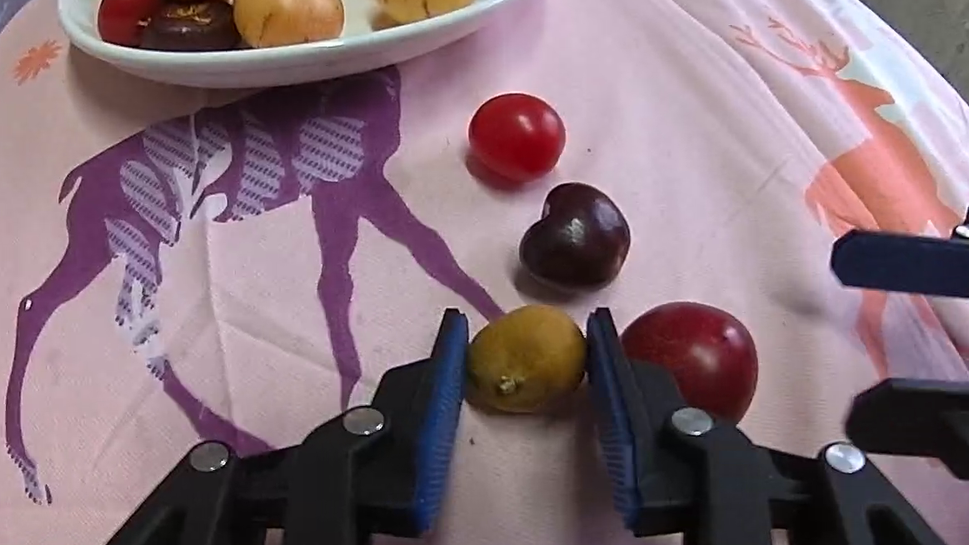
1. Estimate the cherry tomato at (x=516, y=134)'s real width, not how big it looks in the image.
roughly 3.0 centimeters
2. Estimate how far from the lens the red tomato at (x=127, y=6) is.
roughly 14.4 centimeters
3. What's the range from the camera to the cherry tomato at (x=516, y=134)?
roughly 15.9 centimeters
